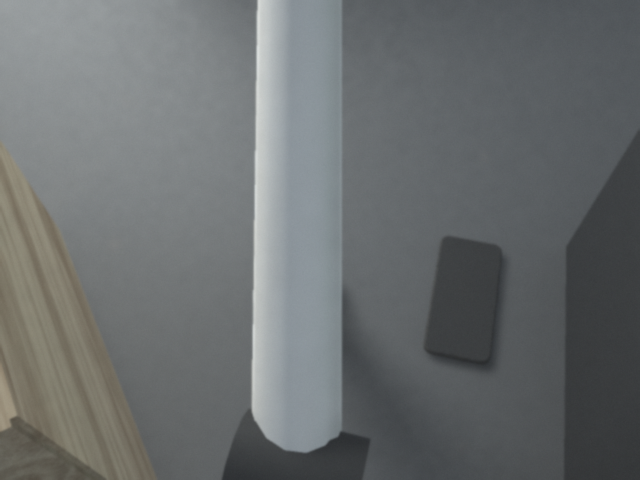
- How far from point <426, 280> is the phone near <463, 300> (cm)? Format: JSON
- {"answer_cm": 4.8}
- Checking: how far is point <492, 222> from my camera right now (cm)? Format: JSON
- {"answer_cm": 80.2}
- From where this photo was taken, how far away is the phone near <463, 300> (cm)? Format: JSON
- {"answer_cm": 74.3}
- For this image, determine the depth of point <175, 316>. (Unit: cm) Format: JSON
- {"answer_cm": 74.5}
